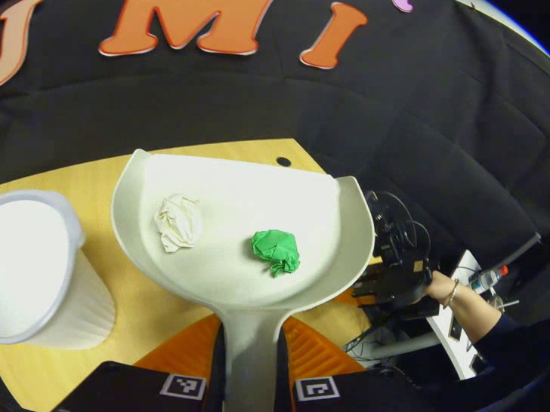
> Tell me the distance from the viewpoint to point x=276, y=336. Give it in inches.
4
> Estimate the distance from the camera to point x=264, y=292. Give it in inches.
6
> Determine the distance from point x=168, y=137 to point x=168, y=354. Give it in inches.
25
